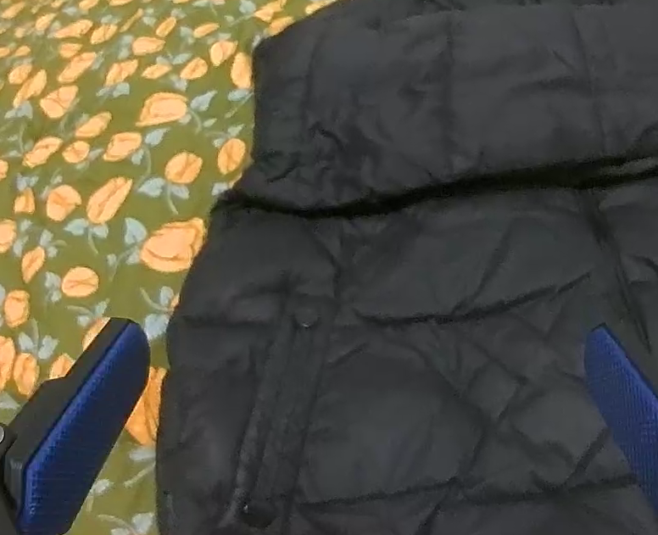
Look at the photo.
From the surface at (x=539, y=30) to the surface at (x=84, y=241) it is 36.7cm.
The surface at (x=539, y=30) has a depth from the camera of 32.8cm.
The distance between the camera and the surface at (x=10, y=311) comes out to 32.6cm.
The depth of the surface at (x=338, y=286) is 29.8cm.
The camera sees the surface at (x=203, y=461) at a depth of 23.9cm.
